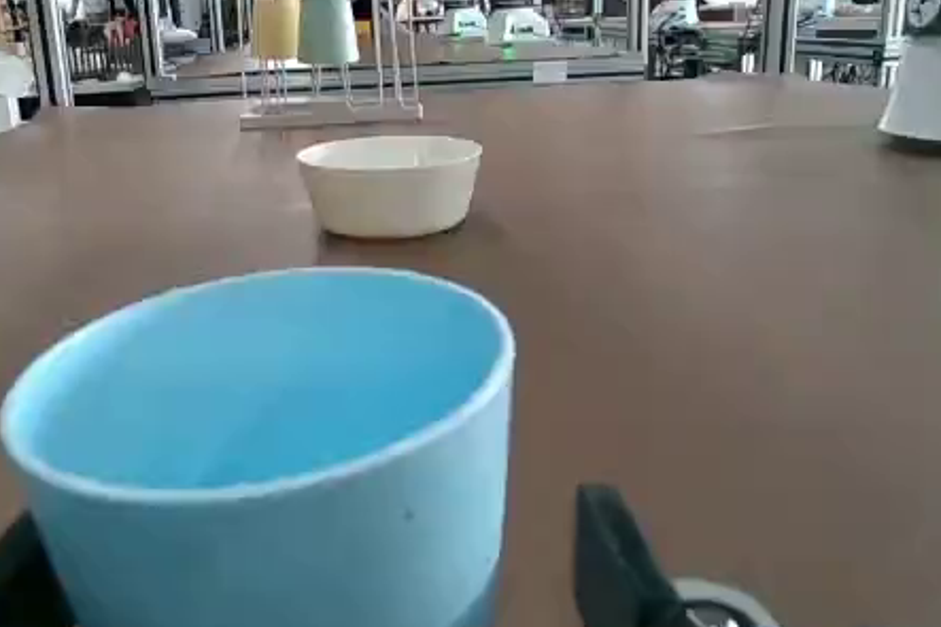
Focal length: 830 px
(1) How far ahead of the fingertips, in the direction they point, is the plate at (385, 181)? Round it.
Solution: ~0.33 meters.
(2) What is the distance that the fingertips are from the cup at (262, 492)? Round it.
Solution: ~0.06 meters.
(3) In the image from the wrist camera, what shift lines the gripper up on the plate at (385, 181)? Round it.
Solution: Right: 0.00 meters, then up: 0.04 meters.
